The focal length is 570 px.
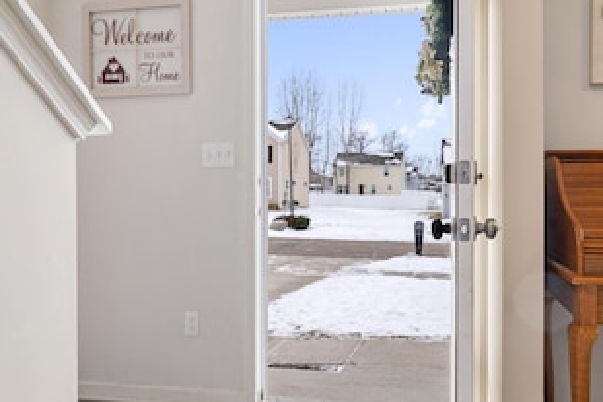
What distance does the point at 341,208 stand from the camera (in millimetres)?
4348

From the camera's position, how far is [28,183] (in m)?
1.21

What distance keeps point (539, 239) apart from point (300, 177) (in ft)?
8.41

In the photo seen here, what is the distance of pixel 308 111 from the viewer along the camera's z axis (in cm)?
398

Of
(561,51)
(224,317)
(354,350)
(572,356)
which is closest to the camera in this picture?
(572,356)

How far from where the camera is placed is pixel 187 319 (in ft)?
9.21

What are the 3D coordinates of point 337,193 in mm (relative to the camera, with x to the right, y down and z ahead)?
(281, -56, 4285)

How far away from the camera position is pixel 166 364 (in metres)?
2.84

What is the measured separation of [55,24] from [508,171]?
2.41 metres

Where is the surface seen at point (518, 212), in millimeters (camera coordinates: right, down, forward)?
(707, 39, 1799)

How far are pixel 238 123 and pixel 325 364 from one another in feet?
5.00

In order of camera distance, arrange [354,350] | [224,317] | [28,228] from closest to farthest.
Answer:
[28,228] → [224,317] → [354,350]

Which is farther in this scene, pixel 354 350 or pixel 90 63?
pixel 354 350

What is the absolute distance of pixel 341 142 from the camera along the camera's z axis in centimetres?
407

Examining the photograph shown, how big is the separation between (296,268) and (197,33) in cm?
335

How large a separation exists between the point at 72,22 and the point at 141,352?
171 centimetres

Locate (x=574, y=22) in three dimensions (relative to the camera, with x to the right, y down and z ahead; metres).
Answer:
(1.11, -0.72, 2.23)

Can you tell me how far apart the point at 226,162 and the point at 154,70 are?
0.59m

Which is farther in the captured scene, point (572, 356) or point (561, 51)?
point (561, 51)

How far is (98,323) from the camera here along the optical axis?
295 centimetres

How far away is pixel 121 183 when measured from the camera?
9.57ft

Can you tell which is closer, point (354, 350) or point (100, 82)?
point (100, 82)

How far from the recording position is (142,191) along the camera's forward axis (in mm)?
2886
